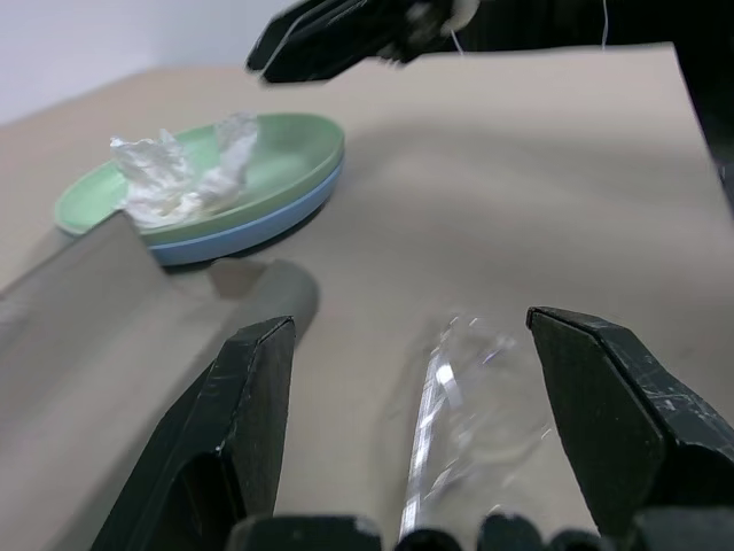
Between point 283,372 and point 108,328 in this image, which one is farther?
point 108,328

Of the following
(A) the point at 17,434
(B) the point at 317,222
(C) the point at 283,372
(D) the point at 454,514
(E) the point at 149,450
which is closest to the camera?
(E) the point at 149,450

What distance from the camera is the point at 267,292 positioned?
19.8cm

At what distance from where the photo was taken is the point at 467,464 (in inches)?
5.85

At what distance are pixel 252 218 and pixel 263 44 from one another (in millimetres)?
93

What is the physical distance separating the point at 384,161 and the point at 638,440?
0.952ft

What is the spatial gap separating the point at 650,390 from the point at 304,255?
202mm

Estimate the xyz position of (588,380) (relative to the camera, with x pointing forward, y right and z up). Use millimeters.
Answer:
(78, 38, -18)

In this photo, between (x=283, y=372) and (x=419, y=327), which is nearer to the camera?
(x=283, y=372)

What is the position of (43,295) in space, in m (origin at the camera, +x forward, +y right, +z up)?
(0.192, -0.140, -0.007)

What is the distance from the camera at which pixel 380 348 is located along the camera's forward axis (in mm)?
194

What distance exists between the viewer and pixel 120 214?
0.22 m

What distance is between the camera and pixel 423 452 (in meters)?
0.15

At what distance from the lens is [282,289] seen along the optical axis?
0.658 feet

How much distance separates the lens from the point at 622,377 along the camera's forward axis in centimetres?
6.9

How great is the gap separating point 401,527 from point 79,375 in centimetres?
15.4

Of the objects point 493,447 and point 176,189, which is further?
point 176,189

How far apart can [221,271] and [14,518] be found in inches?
4.78

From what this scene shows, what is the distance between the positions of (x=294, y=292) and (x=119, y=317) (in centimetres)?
9.1

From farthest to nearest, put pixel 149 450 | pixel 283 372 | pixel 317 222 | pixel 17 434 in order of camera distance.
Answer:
pixel 317 222 > pixel 17 434 > pixel 283 372 > pixel 149 450

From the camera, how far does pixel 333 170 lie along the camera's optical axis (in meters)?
0.29

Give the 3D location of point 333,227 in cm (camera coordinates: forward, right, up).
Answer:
(26.8, -2.0, 3.0)

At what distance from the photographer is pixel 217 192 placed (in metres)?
0.28
